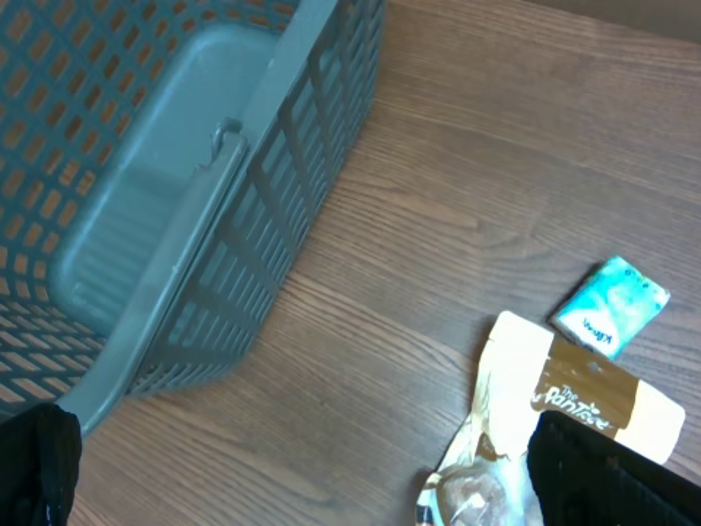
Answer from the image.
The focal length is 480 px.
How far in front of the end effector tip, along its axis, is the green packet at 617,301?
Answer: roughly 256 millimeters
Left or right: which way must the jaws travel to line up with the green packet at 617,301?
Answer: right
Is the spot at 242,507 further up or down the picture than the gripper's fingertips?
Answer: down
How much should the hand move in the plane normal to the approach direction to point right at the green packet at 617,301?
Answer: 255 millimeters to the right, 121 millimeters down
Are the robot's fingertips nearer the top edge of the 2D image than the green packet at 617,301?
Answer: no
